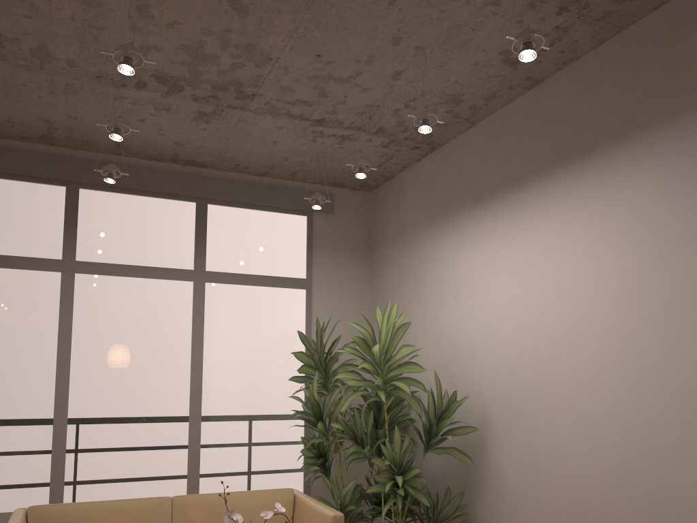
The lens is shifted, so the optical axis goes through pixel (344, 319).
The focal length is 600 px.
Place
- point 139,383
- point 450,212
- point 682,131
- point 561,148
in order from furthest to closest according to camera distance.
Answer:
point 139,383 → point 450,212 → point 561,148 → point 682,131

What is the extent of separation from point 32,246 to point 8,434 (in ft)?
4.70

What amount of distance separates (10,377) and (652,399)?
430cm

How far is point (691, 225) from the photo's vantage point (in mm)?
2735

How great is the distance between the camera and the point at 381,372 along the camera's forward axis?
13.2 ft

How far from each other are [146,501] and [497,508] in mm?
2221

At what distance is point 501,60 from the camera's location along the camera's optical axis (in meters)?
3.44

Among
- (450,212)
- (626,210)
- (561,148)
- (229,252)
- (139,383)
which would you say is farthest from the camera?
(229,252)

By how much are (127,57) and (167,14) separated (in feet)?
1.79

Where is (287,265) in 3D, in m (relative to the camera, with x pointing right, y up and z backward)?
(-0.51, 0.49, -5.47)

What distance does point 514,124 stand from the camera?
12.9ft

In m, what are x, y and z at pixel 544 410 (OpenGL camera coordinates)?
(1.18, -0.54, -3.55)

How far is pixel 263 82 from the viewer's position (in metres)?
3.71

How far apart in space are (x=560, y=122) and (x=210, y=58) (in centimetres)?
207

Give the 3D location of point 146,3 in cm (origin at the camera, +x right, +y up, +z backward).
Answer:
(-96, 155, -294)

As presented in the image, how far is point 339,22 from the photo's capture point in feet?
10.1

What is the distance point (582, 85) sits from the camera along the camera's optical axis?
3.39m

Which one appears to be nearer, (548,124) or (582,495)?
(582,495)

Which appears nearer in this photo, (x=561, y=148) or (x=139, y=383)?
(x=561, y=148)

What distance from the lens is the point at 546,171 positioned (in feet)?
11.9

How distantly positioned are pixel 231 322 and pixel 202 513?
187 centimetres

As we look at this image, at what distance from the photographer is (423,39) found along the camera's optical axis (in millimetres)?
3233

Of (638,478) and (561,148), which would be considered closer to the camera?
(638,478)
